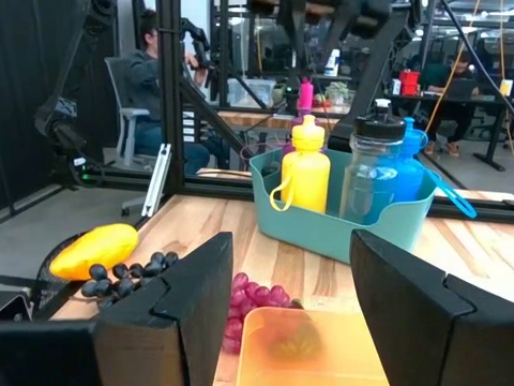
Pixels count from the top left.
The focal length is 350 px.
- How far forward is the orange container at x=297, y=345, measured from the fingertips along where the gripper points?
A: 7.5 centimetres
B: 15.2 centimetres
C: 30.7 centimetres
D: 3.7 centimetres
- B
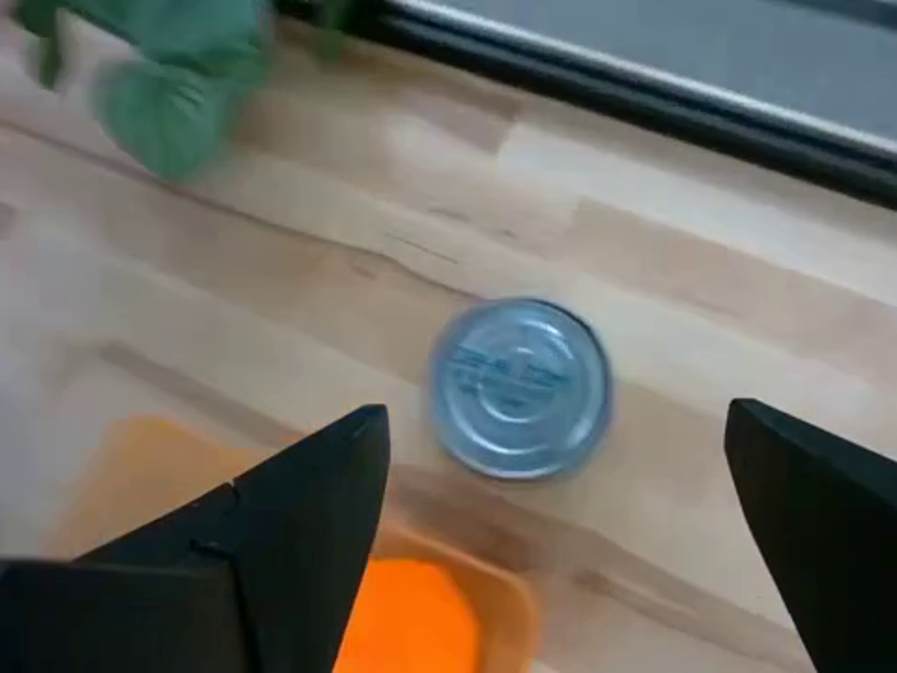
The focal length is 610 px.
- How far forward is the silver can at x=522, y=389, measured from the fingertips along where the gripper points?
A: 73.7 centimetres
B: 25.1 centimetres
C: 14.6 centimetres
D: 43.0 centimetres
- C
